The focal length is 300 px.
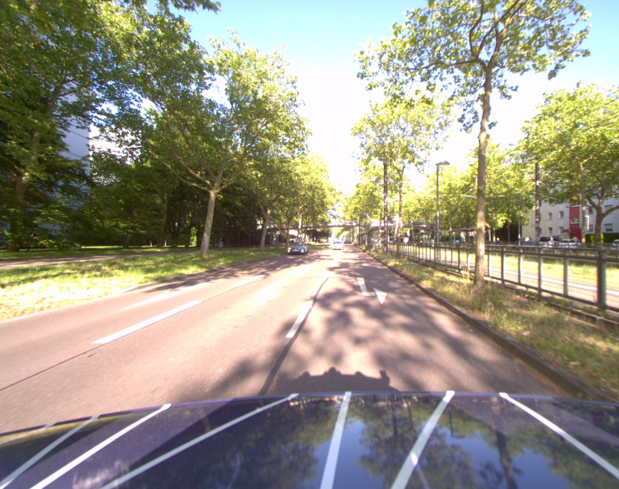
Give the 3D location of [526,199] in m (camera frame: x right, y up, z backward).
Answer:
(30.68, 6.29, -38.69)

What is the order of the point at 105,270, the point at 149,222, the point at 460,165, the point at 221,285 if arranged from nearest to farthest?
the point at 221,285, the point at 105,270, the point at 149,222, the point at 460,165

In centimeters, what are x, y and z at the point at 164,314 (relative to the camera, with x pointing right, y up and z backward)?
(-335, -165, -773)

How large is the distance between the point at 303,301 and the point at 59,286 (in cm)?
772

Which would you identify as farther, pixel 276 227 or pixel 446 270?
pixel 276 227

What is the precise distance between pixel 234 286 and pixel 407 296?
6469 mm

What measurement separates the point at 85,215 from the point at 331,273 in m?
17.2

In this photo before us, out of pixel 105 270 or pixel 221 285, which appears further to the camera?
pixel 105 270

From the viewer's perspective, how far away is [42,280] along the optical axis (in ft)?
36.1

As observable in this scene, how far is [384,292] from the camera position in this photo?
9001 mm

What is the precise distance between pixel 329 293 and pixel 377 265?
357 inches

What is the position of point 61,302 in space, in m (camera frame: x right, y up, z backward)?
(-6.59, -1.56, -9.21)

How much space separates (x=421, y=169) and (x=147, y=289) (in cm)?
1871

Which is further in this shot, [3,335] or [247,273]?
[247,273]

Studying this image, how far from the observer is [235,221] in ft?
155

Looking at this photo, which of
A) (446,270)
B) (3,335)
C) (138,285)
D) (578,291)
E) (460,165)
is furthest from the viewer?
(460,165)

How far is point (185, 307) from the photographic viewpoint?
862cm

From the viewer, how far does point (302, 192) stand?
34.3 metres

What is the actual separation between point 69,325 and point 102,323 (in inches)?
23.3

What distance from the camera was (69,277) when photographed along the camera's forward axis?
11.7m

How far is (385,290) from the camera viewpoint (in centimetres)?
944

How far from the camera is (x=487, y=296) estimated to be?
6.44 meters

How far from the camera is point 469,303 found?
5.56 metres
